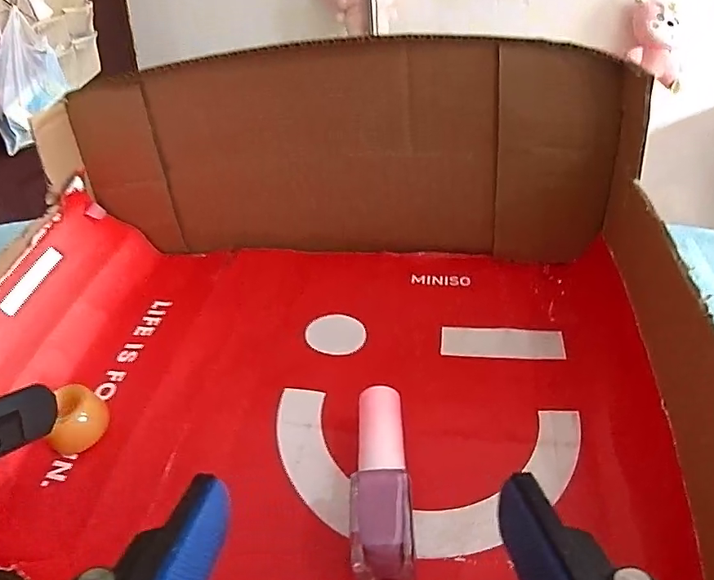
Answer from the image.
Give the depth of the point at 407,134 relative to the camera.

around 27.3 centimetres

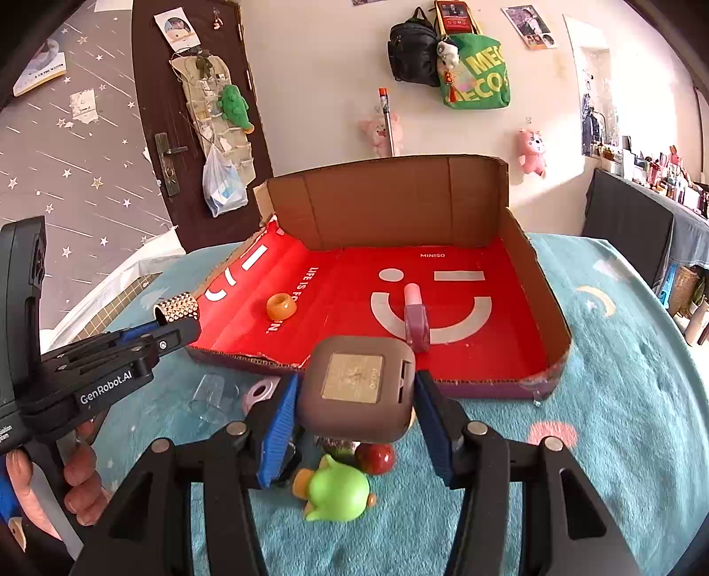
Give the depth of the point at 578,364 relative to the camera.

around 18.8 centimetres

